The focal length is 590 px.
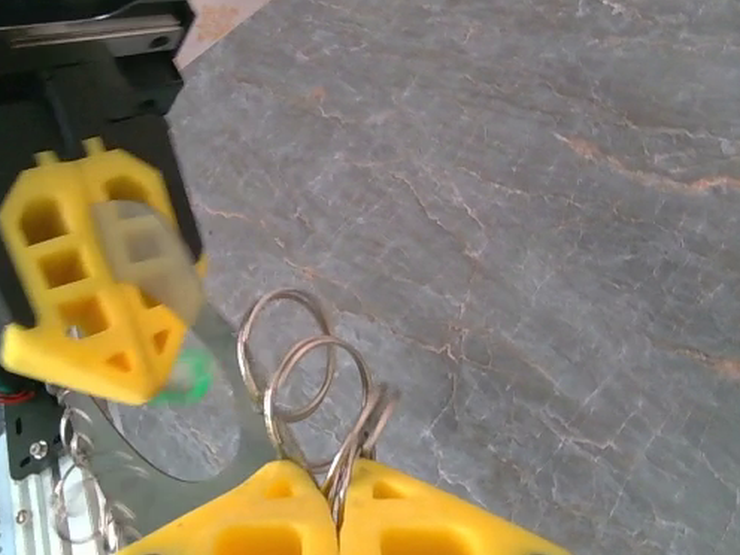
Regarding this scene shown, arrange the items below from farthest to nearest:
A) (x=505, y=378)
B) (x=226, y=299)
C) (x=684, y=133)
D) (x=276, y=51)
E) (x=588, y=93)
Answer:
(x=276, y=51) → (x=226, y=299) → (x=588, y=93) → (x=684, y=133) → (x=505, y=378)

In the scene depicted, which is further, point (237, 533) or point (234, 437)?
point (234, 437)

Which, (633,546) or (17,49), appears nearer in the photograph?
(17,49)

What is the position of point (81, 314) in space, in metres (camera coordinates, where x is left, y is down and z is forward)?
(0.070, 0.009, 0.138)

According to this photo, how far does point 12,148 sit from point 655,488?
30.9 cm

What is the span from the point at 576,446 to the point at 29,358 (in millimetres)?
276

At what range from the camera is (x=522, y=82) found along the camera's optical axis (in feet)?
1.432

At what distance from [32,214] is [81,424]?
1.266 ft

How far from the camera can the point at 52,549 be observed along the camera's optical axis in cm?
41.6

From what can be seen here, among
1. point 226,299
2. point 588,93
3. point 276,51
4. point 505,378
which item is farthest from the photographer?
point 276,51

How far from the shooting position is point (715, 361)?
1.016 feet

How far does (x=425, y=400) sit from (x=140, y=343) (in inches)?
9.55

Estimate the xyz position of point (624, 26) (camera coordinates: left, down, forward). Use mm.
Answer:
(-183, -181, 424)

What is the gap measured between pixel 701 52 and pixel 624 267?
0.164 meters

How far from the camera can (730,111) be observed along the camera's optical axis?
1.200 ft

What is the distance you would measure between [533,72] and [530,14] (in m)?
0.062

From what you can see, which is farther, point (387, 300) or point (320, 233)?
point (320, 233)

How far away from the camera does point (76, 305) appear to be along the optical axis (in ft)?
0.440

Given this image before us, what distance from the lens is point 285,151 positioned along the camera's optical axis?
1.647 feet

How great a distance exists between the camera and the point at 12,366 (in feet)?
0.430

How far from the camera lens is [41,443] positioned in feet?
1.493

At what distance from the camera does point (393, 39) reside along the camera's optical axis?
512mm

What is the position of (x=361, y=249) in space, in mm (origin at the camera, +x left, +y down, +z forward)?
(6, -20, 427)
